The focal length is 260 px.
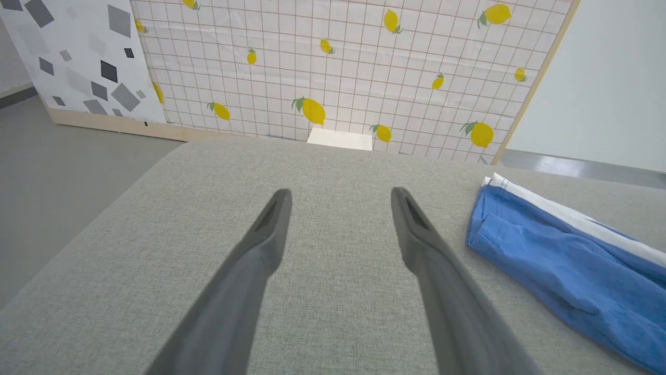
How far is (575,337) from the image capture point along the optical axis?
0.19 metres

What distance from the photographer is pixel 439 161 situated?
0.40 m

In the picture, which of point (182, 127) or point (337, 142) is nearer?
point (337, 142)

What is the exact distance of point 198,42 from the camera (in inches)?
30.66

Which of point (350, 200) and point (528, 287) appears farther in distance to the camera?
point (350, 200)

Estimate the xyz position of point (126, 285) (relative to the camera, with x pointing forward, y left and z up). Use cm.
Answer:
(20.5, 17.0, -9.1)

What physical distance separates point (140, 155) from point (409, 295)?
109.3cm

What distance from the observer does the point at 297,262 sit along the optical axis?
0.23 meters

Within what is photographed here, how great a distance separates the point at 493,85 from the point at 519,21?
0.575ft

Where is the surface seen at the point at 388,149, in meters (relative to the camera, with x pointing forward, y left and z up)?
(0.931, -0.210, 0.103)

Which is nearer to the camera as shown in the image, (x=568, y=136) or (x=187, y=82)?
(x=187, y=82)

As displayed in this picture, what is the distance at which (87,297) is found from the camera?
0.20 metres

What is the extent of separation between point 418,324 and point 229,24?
0.86 meters

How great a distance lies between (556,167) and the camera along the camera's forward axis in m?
1.05

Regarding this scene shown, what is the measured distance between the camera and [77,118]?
39.61 inches

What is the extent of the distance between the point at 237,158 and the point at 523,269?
13.89 inches

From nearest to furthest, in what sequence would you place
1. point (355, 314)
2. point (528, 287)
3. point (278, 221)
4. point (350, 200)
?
point (278, 221) < point (355, 314) < point (528, 287) < point (350, 200)

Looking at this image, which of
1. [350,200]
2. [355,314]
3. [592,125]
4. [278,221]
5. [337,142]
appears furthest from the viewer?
[592,125]

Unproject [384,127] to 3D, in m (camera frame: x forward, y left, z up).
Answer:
(0.887, -0.186, 0.172)

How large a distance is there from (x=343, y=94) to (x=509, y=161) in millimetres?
779

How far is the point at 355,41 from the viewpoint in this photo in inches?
29.00

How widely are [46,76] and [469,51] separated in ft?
4.85

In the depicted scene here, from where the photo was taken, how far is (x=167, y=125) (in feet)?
3.21
